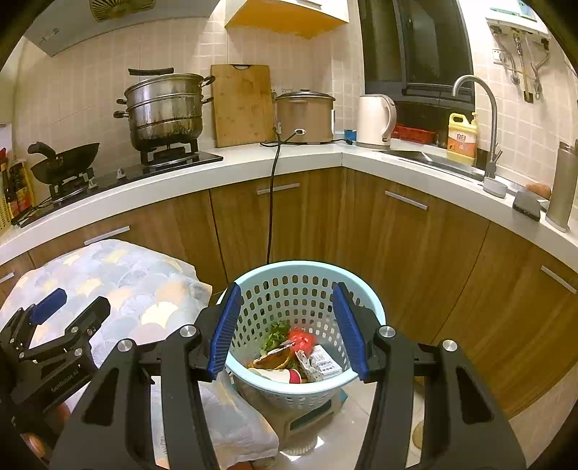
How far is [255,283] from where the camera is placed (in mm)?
413

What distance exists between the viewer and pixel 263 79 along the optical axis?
953mm

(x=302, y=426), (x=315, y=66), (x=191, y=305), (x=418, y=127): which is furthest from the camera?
(x=315, y=66)

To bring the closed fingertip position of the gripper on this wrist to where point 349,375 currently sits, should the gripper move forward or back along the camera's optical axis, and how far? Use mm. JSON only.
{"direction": "forward", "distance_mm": 93}

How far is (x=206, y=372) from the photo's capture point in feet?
0.207

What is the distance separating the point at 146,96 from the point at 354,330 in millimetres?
783

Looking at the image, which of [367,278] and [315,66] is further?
[315,66]

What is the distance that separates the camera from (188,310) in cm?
26.9

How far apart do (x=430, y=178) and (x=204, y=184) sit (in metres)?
0.559

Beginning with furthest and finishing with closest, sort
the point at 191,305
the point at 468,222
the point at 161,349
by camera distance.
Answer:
the point at 468,222
the point at 191,305
the point at 161,349

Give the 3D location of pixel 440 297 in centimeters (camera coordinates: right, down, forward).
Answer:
(43.5, 17.7, 51.3)

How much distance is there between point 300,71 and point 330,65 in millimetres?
187

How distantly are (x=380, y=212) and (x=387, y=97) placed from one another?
1.641 feet

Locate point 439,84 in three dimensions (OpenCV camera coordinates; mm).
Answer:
(760, -756, 728)

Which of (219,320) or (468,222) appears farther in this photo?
(468,222)

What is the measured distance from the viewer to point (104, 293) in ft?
0.857

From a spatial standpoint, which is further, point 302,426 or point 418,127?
point 418,127

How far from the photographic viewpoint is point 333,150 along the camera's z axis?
28.70 inches

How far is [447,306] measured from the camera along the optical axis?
1.618 ft

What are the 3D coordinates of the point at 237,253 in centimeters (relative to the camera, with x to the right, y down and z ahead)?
(-15.4, 5.7, 66.2)

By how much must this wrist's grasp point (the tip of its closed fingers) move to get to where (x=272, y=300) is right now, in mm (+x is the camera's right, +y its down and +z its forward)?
(-34, 100, 323)

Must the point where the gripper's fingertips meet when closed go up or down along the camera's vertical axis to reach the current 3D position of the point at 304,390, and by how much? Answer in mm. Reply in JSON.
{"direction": "down", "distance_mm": 141}

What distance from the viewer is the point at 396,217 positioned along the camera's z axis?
1.965 ft

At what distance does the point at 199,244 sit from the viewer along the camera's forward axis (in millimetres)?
583

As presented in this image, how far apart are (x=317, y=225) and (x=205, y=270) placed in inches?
16.32

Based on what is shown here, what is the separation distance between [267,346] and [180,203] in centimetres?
40.0

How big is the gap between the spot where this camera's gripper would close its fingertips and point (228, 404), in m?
0.186
